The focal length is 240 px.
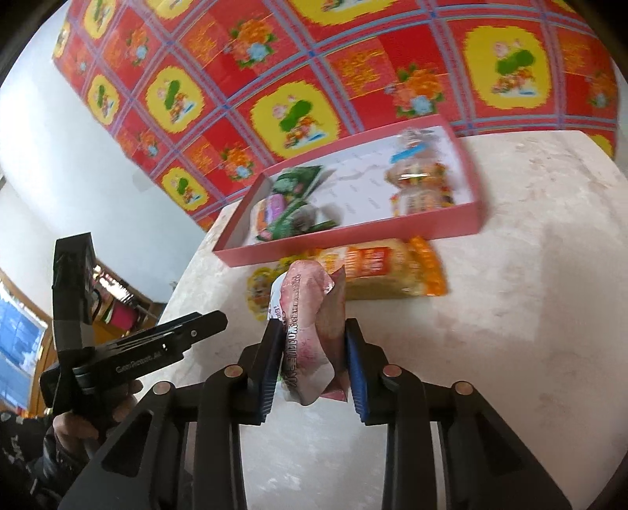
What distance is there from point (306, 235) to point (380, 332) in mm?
99

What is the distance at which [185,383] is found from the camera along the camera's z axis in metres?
0.211

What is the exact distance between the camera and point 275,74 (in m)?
0.232

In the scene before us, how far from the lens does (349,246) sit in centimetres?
18.3

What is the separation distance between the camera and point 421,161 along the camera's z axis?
0.560 ft

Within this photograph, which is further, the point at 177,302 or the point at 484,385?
the point at 177,302

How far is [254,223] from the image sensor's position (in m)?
0.279

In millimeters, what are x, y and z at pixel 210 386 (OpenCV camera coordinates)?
(-34, 40, 66)

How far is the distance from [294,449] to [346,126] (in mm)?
343

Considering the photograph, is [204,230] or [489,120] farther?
[204,230]

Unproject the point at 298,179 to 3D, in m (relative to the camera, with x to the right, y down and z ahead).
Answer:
(-0.020, -0.104, 0.290)

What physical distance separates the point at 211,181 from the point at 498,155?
0.453 m

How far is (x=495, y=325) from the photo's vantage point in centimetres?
11.1

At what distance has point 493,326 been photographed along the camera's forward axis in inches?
4.38

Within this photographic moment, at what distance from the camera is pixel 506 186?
0.515ft

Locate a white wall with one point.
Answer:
(51, 156)

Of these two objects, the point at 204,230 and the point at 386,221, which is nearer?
the point at 386,221

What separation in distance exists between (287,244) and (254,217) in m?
0.088
